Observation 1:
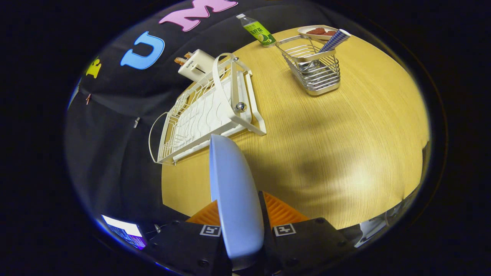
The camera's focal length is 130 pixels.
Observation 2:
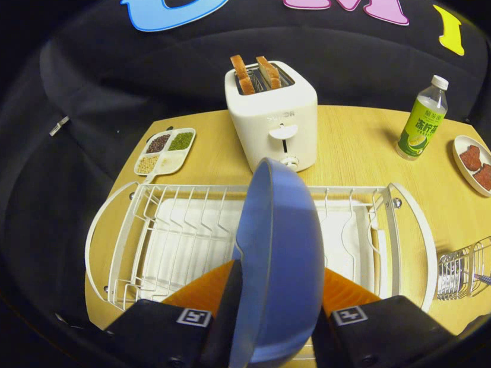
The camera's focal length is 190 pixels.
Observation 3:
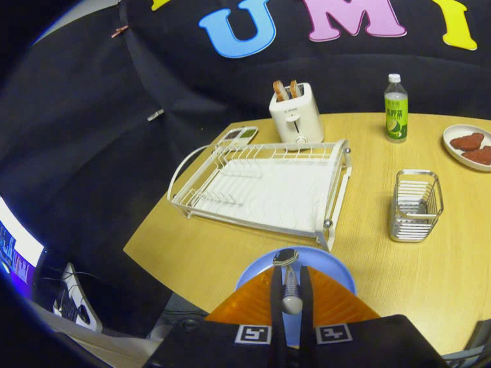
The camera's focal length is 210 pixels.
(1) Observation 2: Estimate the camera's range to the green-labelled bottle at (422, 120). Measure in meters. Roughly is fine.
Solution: 0.22
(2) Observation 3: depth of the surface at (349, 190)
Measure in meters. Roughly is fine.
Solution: 0.43
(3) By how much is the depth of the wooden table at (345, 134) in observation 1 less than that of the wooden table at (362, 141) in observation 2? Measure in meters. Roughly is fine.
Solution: 0.21
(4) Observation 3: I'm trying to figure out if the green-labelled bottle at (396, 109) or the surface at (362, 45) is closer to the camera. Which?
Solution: green-labelled bottle at (396, 109)
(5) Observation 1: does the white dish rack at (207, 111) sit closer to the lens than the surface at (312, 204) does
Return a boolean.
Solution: false
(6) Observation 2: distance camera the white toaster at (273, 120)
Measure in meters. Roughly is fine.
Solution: 0.23
